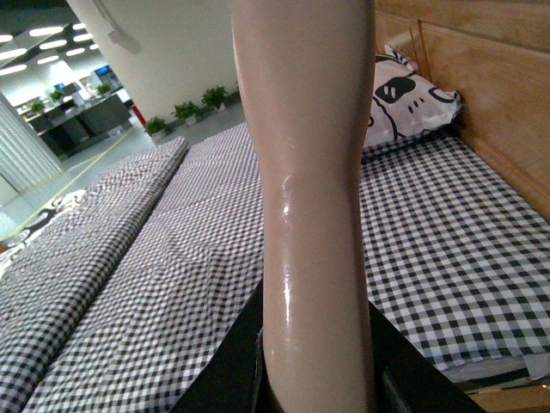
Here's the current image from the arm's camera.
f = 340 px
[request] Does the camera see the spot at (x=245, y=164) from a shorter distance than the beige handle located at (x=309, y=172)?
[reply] no
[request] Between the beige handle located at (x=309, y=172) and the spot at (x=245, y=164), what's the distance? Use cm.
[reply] 125.4 centimeters
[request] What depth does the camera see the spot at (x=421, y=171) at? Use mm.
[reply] 771 millimeters
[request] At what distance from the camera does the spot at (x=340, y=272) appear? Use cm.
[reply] 7.0 centimeters
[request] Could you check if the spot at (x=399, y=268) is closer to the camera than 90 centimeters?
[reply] yes
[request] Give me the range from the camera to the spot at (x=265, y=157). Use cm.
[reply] 8.9 centimeters
